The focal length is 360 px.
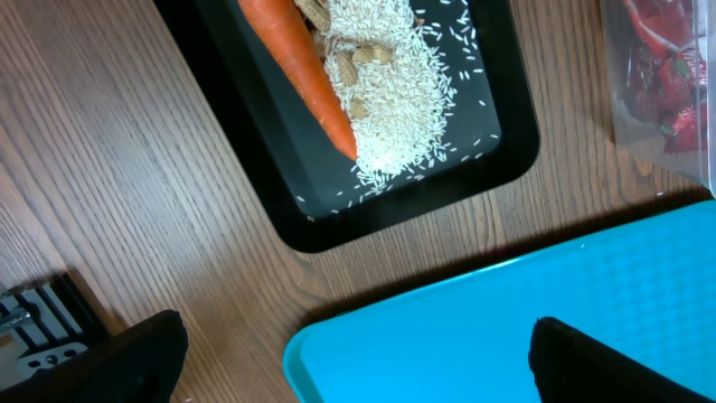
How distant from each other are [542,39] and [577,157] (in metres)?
0.094

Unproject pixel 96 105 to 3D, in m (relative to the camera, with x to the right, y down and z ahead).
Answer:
(-0.193, -0.071, 0.264)

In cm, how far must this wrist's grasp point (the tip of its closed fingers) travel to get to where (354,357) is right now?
27.2

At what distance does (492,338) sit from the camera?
0.336 m

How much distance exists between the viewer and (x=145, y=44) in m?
0.250

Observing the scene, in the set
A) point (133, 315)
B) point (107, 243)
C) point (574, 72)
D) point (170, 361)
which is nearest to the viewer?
point (170, 361)

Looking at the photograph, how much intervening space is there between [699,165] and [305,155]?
240 mm

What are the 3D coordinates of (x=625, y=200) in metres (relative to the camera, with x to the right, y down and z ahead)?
(0.217, -0.001, 0.293)

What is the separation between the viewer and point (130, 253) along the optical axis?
1.007 ft

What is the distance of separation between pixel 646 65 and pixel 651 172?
10.4 centimetres

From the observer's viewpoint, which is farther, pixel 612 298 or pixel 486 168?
pixel 612 298

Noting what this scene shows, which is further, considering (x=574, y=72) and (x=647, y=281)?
(x=647, y=281)

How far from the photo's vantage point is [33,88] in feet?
0.854

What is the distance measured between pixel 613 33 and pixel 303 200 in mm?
246

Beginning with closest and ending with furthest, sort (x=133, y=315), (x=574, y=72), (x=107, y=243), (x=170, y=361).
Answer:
(x=170, y=361) < (x=574, y=72) < (x=107, y=243) < (x=133, y=315)

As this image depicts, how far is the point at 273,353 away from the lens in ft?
1.132

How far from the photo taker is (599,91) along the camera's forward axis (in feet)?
0.862

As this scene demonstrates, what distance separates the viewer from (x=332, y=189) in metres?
0.285

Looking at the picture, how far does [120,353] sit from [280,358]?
303mm

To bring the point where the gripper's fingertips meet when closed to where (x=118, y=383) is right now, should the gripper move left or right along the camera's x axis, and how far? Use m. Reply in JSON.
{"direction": "left", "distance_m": 0.046}

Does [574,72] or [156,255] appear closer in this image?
[574,72]

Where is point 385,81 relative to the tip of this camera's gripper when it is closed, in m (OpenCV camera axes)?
(0.018, -0.116, 0.150)

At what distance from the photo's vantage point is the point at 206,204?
0.292 metres

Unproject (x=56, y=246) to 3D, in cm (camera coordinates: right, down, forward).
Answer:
(-25.7, 3.7, 30.4)

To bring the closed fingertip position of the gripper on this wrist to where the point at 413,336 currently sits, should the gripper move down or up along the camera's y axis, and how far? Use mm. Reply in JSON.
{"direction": "down", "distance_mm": 90}

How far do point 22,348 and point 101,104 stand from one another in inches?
8.67

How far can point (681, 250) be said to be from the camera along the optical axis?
0.306 meters
